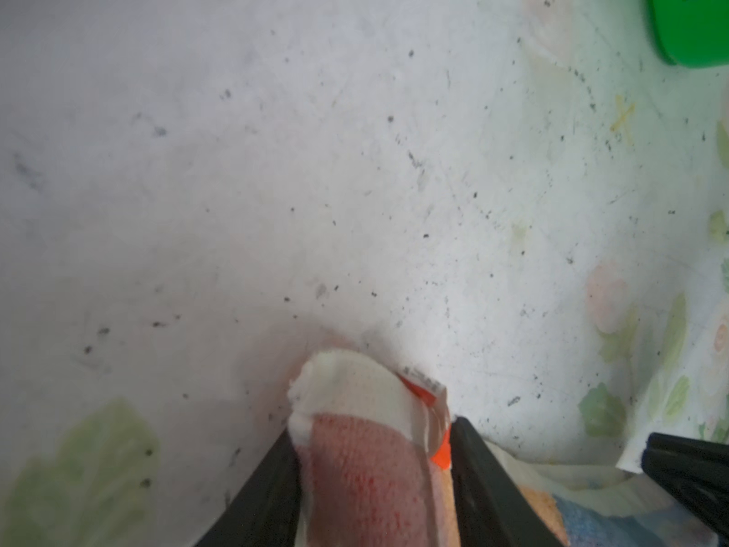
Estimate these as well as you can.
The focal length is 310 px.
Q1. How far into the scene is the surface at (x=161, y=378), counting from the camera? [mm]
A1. 85 mm

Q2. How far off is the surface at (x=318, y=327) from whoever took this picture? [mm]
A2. 100 mm

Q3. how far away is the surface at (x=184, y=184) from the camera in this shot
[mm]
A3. 82 mm

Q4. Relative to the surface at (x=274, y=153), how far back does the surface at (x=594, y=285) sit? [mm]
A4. 67 mm

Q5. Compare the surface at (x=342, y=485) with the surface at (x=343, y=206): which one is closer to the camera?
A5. the surface at (x=342, y=485)

